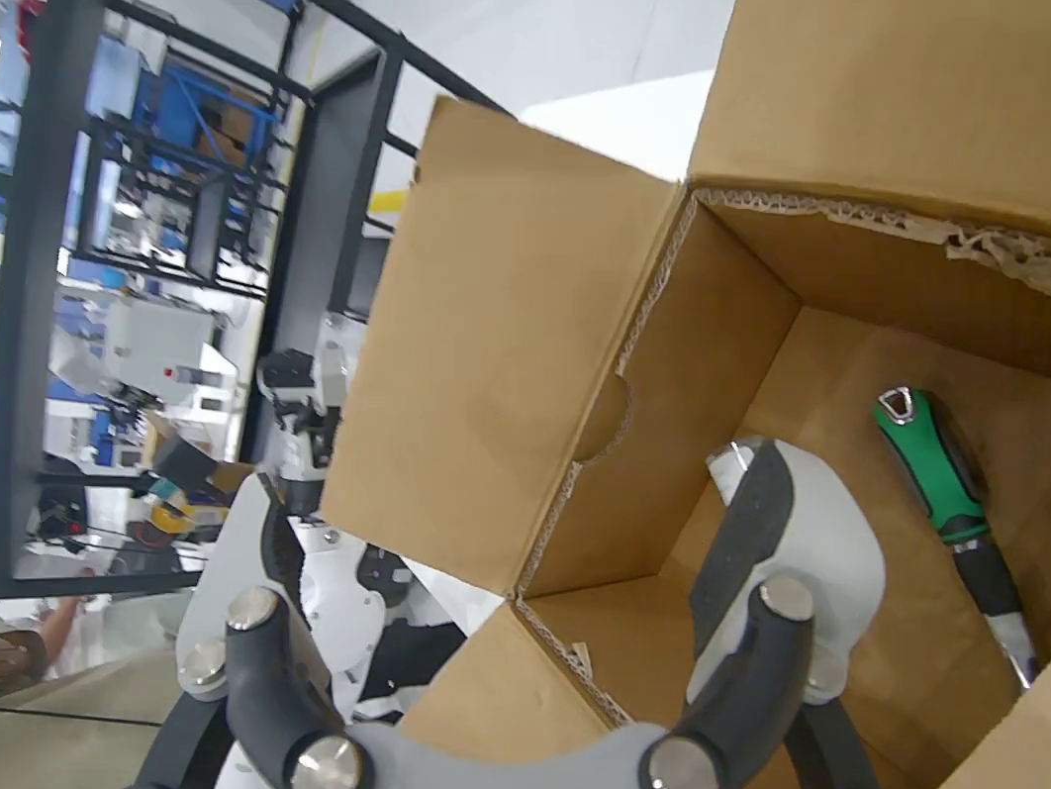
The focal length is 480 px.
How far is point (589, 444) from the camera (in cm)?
26.2
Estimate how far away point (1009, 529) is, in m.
0.234
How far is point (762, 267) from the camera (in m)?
0.275
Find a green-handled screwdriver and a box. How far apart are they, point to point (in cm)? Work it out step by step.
Green-handled screwdriver: at (941, 475), depth ≈ 24.2 cm
Box: at (932, 185), depth ≈ 14.1 cm
Difference across the image ≈ 13.5 cm
Depth difference = 24.2 − 14.1 = 10.1 cm
Total distance = √(difference across the image² + depth difference²) = √(13.5² + 10.1²) = 16.9 cm
